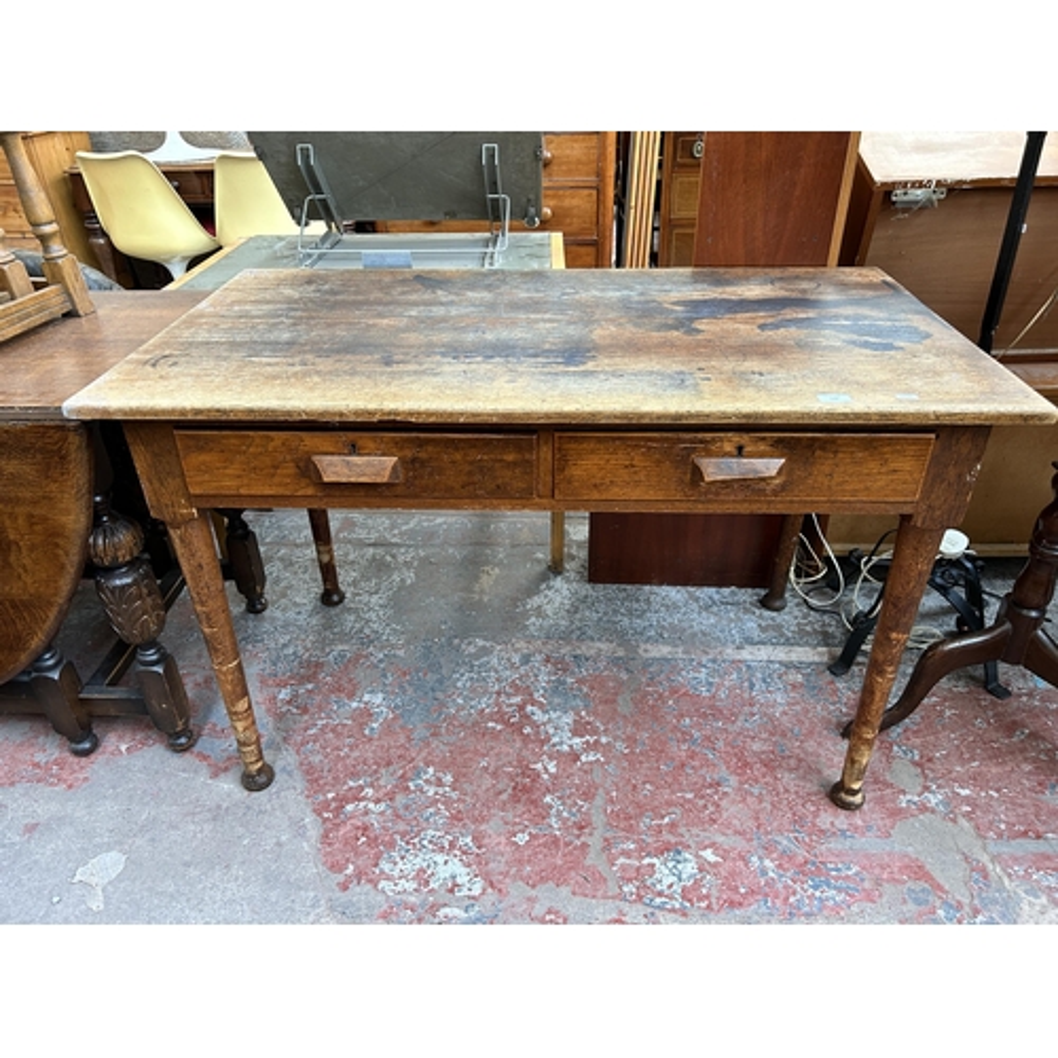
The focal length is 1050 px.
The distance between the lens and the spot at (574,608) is 220 centimeters.
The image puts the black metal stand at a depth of 198 centimeters.
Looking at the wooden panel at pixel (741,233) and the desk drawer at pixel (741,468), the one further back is the wooden panel.
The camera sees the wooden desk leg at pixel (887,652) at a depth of 161 centimeters.
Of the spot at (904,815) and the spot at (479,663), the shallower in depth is the spot at (904,815).
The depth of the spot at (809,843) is 170 centimeters.
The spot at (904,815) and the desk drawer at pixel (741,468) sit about 72 centimeters from each other.
